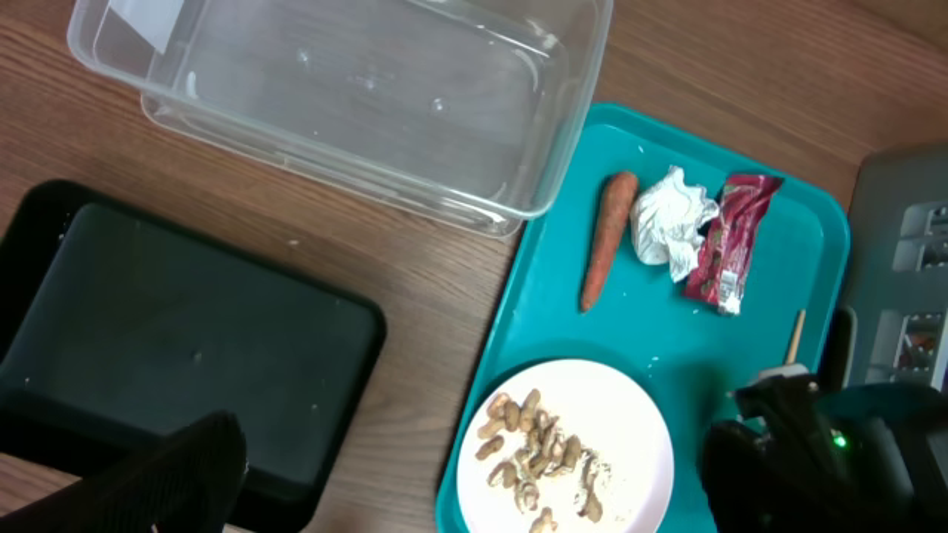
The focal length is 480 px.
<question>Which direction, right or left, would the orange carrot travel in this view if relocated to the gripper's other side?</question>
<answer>left</answer>
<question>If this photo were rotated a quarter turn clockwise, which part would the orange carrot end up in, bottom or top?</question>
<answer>bottom</answer>
